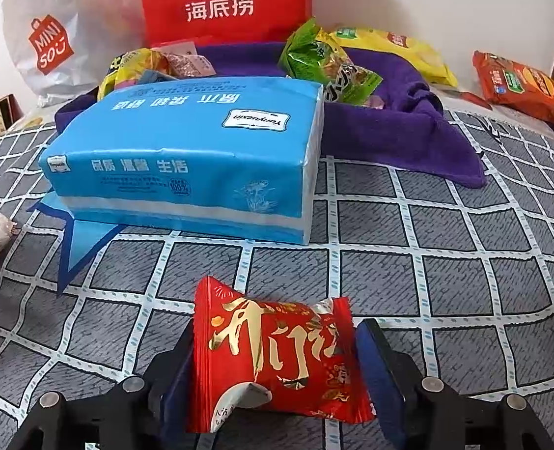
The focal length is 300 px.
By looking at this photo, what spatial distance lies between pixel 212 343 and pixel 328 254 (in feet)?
0.255

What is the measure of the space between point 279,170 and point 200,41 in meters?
0.348

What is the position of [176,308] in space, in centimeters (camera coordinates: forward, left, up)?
(12.7, 4.5, -3.7)

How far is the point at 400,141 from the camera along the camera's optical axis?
184 millimetres

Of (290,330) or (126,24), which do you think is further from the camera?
(126,24)

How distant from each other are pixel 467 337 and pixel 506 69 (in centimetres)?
43.9

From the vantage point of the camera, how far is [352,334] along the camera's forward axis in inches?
3.96

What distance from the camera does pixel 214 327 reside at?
0.293 feet

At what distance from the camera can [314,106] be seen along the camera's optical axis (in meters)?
0.138

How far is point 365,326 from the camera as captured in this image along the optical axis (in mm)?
96

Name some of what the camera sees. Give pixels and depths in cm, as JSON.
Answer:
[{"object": "red snack packet", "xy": [277, 356], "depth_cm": 8.4}]

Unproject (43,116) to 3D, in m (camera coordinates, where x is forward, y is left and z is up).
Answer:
(0.350, 0.365, 0.179)

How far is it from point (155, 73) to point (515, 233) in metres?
0.264

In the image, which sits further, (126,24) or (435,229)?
(126,24)

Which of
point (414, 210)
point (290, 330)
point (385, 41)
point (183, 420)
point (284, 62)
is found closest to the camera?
point (183, 420)

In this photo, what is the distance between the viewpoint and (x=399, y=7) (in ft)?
1.175

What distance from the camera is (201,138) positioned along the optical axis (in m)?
0.120

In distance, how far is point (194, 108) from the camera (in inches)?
5.36
